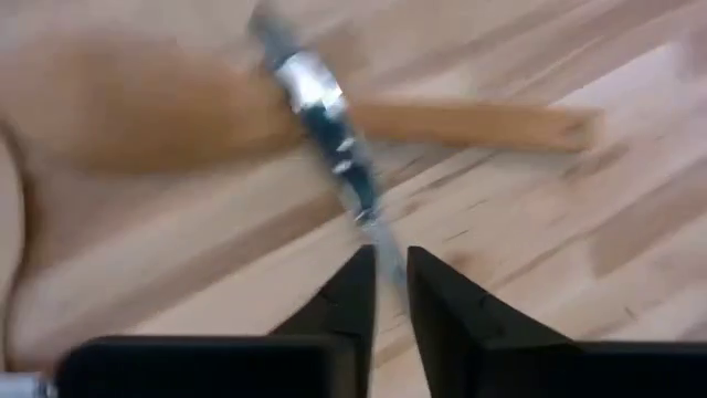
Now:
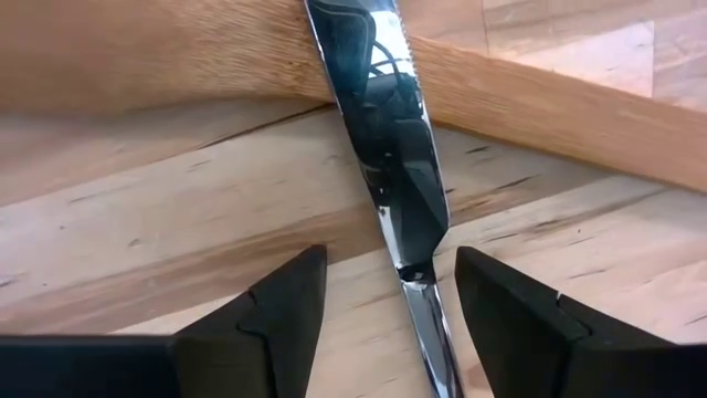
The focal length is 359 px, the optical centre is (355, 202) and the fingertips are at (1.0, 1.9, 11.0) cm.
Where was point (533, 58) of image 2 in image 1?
[408, 93]
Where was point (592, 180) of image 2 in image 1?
[457, 152]
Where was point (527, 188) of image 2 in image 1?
[422, 162]
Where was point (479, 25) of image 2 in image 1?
[377, 82]
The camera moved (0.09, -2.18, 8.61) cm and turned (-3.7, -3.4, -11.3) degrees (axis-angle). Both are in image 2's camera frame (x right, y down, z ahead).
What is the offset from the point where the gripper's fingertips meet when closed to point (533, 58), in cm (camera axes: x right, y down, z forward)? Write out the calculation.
Match in image 1: (408, 93)
Lens distortion: small
Corrected for the turn = (408, 93) rotated by (3.7, 3.4, 11.3) degrees = (455, 81)
Parallax in x = 455 - 533 = -78 px
Pixels from centre = 455 - 355 = 100 px
Depth = (focal length × move right - pixels from centre × move ahead) / parallax = (359 × 0.09 - 100 × 8.61) / (-78) = (32.31 - 861) / (-78) = -828.69 / (-78) = 10.6 cm
Right of the camera = (x - centre x) × depth / focal length = (533 - 355) × 10.6 / 359 = 5.3 cm
Down from the camera = (y - centre y) × depth / focal length = (58 - 202) × 10.6 / 359 = -4.3 cm
Offset = (right, down, depth) - fingertips = (5.3, -4.3, 10.6) - (1.0, 1.9, 11.0) = (4.3, -6.2, -0.4) cm
Would the fingertips close on that exact spot? no
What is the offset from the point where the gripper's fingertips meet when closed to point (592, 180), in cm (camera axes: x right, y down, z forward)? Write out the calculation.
Match in image 1: (457, 152)
Lens distortion: small
Corrected for the turn = (457, 152) rotated by (3.7, 3.4, 11.3) degrees = (492, 151)
Parallax in x = 492 - 592 = -100 px
Pixels from centre = 492 - 355 = 137 px
Depth = (focal length × move right - pixels from centre × move ahead) / parallax = (359 × 0.09 - 137 × 8.61) / (-100) = (32.31 - 1179.57) / (-100) = -1147.26 / (-100) = 11.5 cm
Right of the camera = (x - centre x) × depth / focal length = (592 - 355) × 11.5 / 359 = 7.6 cm
Down from the camera = (y - centre y) × depth / focal length = (180 - 202) × 11.5 / 359 = -0.7 cm
Offset = (right, down, depth) - fingertips = (7.6, -0.7, 11.5) - (1.0, 1.9, 11.0) = (6.6, -2.6, 0.5) cm
Would the fingertips close on that exact spot? no
